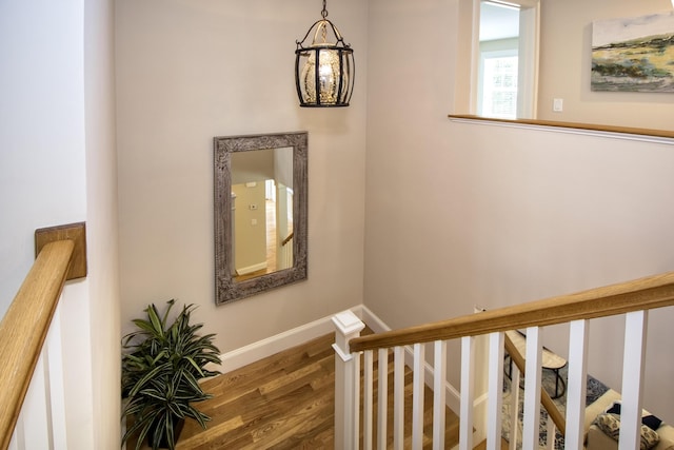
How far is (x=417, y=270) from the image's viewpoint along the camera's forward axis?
11.6 ft

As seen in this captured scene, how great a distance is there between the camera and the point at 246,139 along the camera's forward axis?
325 cm

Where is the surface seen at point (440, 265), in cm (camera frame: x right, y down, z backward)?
(76, 29, -329)

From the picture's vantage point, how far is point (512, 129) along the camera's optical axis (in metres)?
2.61

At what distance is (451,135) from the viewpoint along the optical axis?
10.0 feet

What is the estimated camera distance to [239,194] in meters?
3.33

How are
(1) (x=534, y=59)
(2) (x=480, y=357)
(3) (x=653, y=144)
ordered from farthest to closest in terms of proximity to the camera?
(1) (x=534, y=59)
(2) (x=480, y=357)
(3) (x=653, y=144)

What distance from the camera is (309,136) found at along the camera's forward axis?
3623 millimetres

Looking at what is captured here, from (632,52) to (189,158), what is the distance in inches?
130

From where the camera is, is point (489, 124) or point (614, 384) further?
point (489, 124)

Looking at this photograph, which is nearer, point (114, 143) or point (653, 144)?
point (653, 144)

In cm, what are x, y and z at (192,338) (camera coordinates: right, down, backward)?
(-102, 80, -314)

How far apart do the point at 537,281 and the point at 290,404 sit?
193 centimetres

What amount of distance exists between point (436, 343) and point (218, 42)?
2566 millimetres

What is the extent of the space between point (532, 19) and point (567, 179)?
6.83 feet

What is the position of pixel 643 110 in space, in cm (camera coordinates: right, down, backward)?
(230, -86, -336)

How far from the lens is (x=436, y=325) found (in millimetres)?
1375

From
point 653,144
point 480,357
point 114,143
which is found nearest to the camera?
point 653,144

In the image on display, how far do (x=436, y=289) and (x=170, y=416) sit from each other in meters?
1.98

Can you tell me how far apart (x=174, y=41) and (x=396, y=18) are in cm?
165

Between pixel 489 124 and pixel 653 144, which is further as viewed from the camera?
pixel 489 124

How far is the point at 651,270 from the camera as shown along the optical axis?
2.02 meters

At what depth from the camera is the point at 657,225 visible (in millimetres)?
1973
